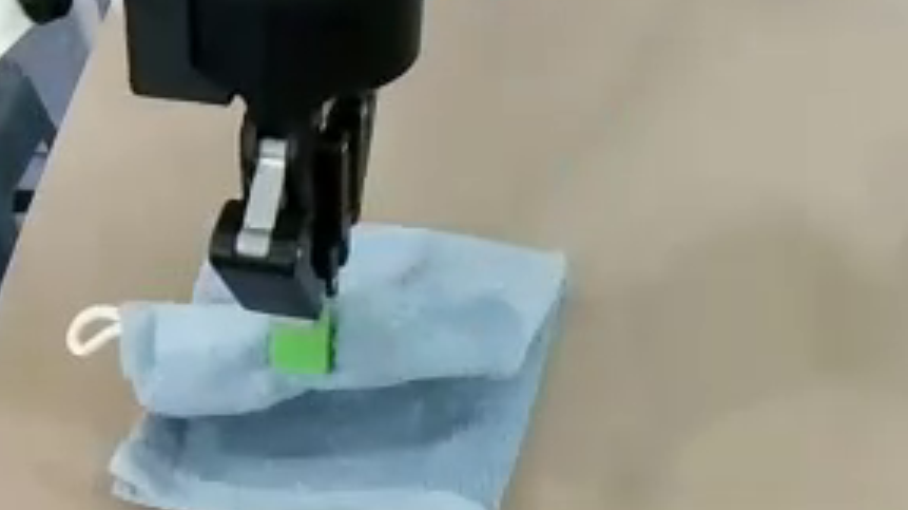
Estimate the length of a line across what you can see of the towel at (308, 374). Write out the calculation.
Actual size ~ 17.9 cm
Edge pixels: (123, 338), (529, 417)
Size in the image = sqrt((529 - 123)**2 + (417 - 338)**2) = 414 px
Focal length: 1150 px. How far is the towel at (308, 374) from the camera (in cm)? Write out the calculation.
Distance = focal length * actual size / size in the image = 1150 * 17.9 / 414 = 49.7 cm
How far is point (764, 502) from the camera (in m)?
0.48
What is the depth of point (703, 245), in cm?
58.3
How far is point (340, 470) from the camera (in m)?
0.48
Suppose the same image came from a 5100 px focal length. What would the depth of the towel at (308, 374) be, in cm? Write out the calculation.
Distance = focal length * actual size / size in the image = 5100 * 17.9 / 414 = 220.5 cm
